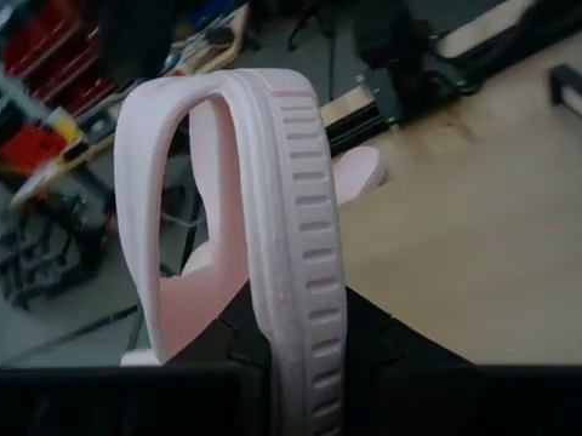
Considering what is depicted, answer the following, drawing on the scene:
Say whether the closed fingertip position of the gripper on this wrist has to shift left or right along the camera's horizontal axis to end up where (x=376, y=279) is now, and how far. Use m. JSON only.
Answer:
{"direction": "right", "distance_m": 0.062}

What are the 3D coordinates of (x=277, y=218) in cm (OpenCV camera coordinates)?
(-0.3, 0.0, 7.4)

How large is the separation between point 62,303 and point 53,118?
4.561 feet

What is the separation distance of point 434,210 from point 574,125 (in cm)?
11.1

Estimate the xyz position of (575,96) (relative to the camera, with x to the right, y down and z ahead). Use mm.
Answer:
(203, -87, 299)

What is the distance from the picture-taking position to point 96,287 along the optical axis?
8.773 ft

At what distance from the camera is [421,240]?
0.30 metres

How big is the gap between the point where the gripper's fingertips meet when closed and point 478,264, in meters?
0.20

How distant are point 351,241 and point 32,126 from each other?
2775 millimetres

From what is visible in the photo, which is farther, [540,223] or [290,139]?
[540,223]

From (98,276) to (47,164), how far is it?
2.928ft

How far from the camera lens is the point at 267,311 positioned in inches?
2.76

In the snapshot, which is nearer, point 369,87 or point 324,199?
point 324,199

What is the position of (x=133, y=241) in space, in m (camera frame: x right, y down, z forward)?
(-0.055, 0.008, 0.132)

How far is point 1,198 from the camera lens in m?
2.36

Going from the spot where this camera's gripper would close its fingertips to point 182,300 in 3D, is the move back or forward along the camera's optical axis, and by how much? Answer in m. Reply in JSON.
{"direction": "forward", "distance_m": 0.033}

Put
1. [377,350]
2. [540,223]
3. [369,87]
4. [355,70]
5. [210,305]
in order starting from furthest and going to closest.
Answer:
[355,70]
[369,87]
[540,223]
[210,305]
[377,350]

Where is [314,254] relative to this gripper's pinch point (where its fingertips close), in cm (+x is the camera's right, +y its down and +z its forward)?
(0.4, -1.3, -3.6)

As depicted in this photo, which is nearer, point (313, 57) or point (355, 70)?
point (355, 70)

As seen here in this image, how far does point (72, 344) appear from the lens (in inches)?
93.69

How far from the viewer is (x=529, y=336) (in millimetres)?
221

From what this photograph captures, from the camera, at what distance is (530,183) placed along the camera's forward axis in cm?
28.5

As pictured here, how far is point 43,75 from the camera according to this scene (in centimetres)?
408.8

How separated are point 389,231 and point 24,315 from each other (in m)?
3.58

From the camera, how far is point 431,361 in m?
0.06

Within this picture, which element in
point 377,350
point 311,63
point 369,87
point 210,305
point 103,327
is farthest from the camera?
point 311,63

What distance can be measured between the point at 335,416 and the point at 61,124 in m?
2.64
